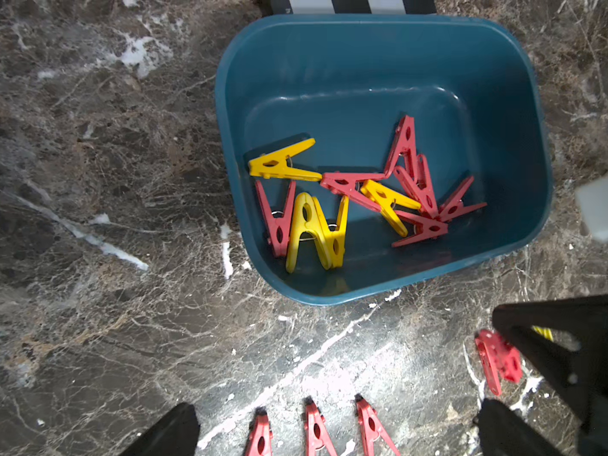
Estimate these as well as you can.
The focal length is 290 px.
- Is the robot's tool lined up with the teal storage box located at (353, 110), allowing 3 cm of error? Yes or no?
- No
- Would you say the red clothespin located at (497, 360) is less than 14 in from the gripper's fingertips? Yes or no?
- Yes
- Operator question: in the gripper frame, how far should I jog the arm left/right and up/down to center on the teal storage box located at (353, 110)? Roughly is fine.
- 2 cm right, then 8 cm up
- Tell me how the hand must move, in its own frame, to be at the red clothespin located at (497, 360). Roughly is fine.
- 16 cm right, then 13 cm down, then 14 cm forward
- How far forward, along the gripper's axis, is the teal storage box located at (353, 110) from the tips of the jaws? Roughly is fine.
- 21 cm
